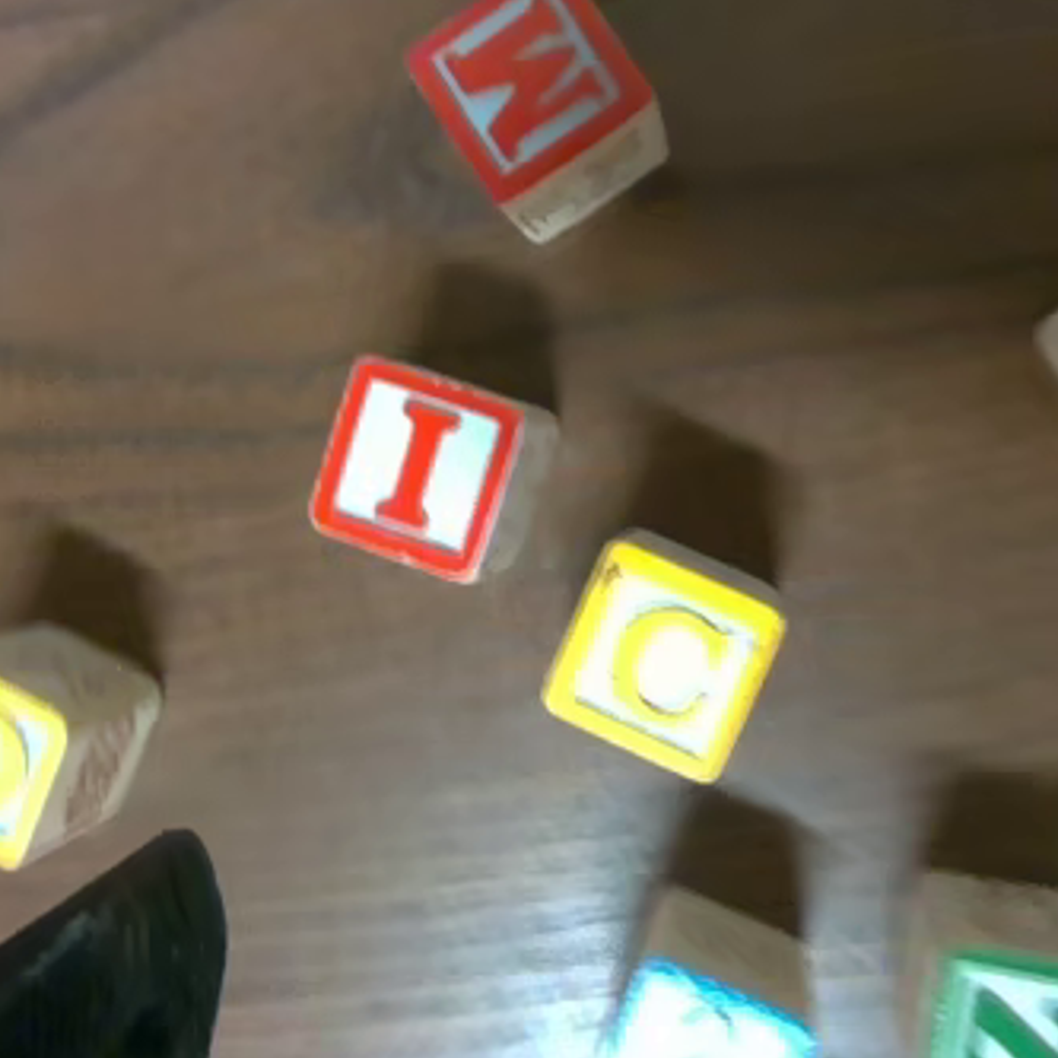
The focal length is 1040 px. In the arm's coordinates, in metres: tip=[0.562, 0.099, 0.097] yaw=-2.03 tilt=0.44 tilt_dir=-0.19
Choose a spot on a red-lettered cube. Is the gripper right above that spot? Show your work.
Red-lettered cube: at (522, 71)
Where the gripper would land: (670, 745)
Error right in the image ≈ -0.023 m
Error up in the image ≈ 0.106 m
Image right, in the arm's axes = (cos(yaw), sin(yaw)) = (cos(-2.03), sin(-2.03)) = (-0.443, -0.896)
Image up, in the arm's axes = (-sin(yaw), cos(yaw)) = (0.896, -0.443)
Move = error right × image right + error up × image up = -0.023 × (-0.443, -0.896) + 0.106 × (0.896, -0.443) = (0.105, -0.026) m
Target = tip + move = (0.562, 0.099) + (0.105, -0.026) = (0.667, 0.073) m
Distance to move = √(0.105² + (-0.026)²) = 0.108 m
Lined up (within 0.02 m)? 0.108 ≥ 0.02, so no
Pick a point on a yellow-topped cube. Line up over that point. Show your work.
Yellow-topped cube: at (671, 643)
Where the gripper would land: (670, 745)
Error right in the image ≈ 0.001 m
Error up in the image ≈ 0.017 m
Image right, in the arm's axes = (cos(yaw), sin(yaw)) = (cos(-2.03), sin(-2.03)) = (-0.443, -0.896)
Image up, in the arm's axes = (-sin(yaw), cos(yaw)) = (0.896, -0.443)
Move = error right × image right + error up × image up = 0.001 × (-0.443, -0.896) + 0.017 × (0.896, -0.443) = (0.015, -0.008) m
Target = tip + move = (0.562, 0.099) + (0.015, -0.008) = (0.577, 0.091) m
Distance to move = √(0.015² + (-0.008)²) = 0.017 m
Lined up already (within 0.02 m)? 0.017 < 0.02, so yes
